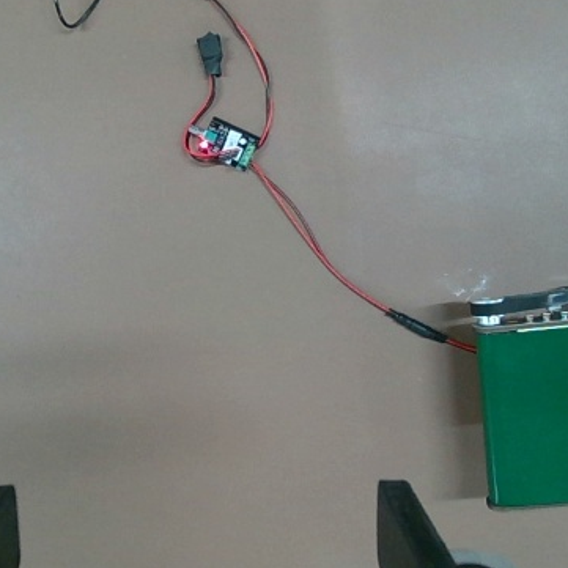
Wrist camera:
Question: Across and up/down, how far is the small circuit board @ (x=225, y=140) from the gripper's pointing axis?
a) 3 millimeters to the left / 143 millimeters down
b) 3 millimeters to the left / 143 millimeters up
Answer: b

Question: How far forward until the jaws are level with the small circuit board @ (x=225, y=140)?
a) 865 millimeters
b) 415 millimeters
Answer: b

